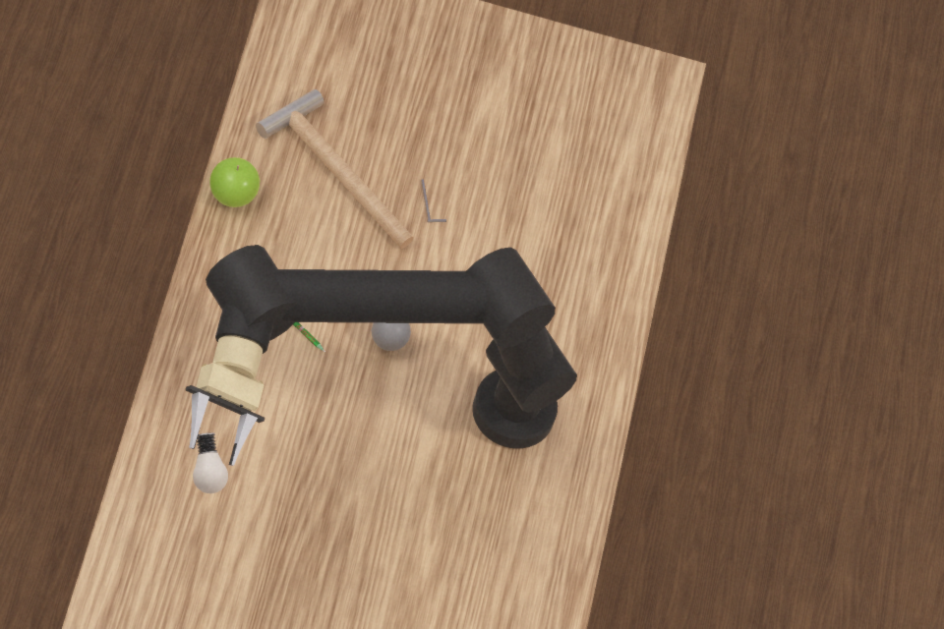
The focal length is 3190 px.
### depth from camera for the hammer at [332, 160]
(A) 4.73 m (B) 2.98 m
A

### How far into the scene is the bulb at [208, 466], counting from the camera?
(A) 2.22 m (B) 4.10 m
B

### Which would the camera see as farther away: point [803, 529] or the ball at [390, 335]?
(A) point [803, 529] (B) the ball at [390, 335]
A

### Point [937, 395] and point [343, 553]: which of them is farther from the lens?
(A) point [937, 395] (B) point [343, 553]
A

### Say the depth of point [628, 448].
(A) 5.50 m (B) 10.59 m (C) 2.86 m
A

